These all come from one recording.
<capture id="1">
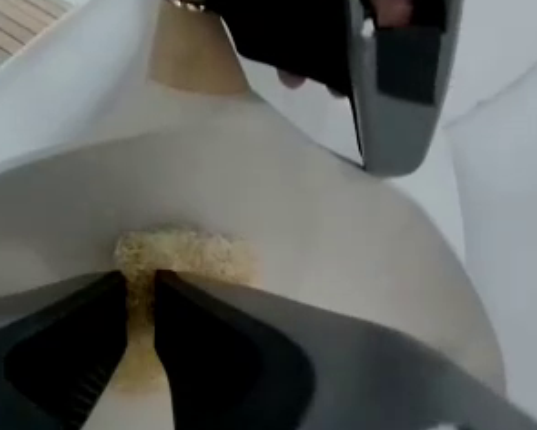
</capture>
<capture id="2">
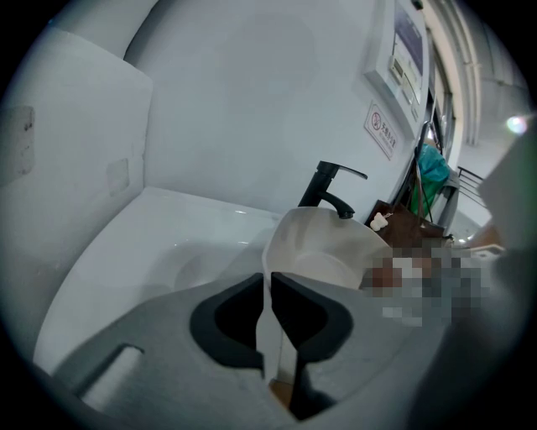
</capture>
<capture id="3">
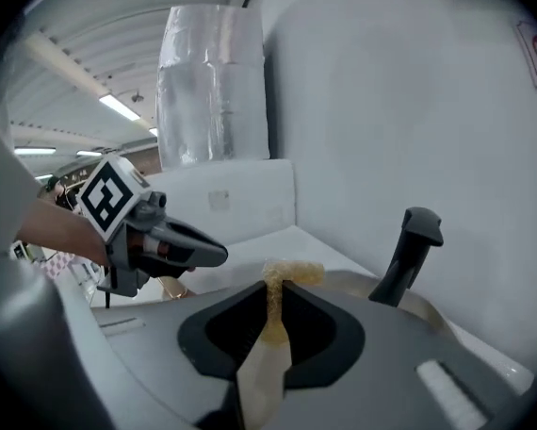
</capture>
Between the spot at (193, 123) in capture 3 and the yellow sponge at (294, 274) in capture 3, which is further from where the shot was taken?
spot at (193, 123) in capture 3

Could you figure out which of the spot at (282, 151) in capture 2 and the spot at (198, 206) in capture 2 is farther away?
spot at (282, 151) in capture 2

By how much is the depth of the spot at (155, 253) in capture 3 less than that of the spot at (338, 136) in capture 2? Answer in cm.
17

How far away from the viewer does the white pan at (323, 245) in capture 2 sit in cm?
27

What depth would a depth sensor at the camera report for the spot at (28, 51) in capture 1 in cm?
7

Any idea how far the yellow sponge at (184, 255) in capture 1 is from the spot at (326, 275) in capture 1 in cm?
7

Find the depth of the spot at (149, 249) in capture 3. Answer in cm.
13

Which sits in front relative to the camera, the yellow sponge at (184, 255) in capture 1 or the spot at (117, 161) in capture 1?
spot at (117, 161) in capture 1

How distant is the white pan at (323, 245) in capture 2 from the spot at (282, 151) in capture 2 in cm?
24

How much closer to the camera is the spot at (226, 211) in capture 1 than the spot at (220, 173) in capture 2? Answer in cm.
16

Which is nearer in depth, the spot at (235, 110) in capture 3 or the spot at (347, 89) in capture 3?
spot at (347, 89) in capture 3

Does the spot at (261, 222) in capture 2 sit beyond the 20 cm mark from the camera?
yes

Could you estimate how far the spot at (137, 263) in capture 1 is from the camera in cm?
11

